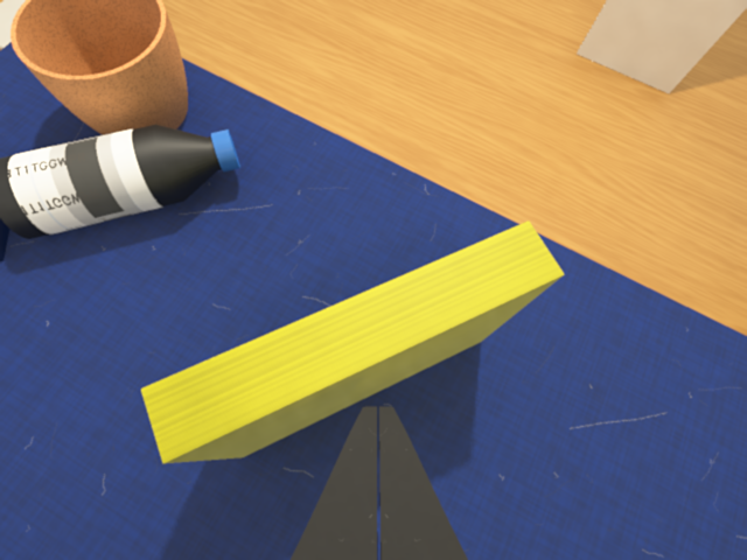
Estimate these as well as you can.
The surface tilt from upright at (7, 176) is 83°.
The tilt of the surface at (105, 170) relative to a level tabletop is 29°.
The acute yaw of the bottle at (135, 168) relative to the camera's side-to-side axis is 19°.
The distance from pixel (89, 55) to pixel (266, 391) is 36.5 centimetres.
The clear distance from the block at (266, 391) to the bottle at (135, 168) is 16.1 centimetres.
